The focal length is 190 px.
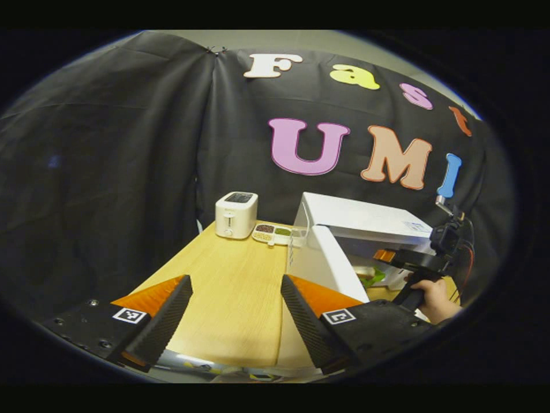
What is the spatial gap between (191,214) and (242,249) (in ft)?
1.239

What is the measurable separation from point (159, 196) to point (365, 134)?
2.782 feet

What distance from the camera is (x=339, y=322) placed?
69mm

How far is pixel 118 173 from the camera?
398 mm

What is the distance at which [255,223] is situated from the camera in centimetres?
76.4

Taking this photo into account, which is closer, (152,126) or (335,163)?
(152,126)

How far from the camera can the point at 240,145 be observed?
0.723 m

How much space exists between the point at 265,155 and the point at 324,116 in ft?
1.006

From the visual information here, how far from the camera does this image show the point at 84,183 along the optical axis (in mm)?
290

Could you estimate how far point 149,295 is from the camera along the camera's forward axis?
8.3 cm

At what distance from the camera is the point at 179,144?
0.608 meters

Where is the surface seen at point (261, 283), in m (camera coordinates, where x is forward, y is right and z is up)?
(0.429, -0.026, -0.221)

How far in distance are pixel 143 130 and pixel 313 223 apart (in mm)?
590

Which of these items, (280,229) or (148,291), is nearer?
(148,291)

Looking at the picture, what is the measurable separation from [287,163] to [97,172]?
2.215ft

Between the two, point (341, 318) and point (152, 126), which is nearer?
point (341, 318)

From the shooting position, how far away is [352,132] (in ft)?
2.067

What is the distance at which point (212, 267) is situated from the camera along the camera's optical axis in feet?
1.468

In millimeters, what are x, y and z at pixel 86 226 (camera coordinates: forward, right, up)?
(313, -527, -63)

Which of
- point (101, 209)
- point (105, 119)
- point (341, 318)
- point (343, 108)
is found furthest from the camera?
point (343, 108)

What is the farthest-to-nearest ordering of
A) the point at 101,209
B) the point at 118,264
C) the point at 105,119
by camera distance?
1. the point at 118,264
2. the point at 101,209
3. the point at 105,119

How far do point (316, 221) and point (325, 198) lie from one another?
0.667 feet

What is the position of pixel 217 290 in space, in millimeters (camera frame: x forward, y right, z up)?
(374, -125, -223)
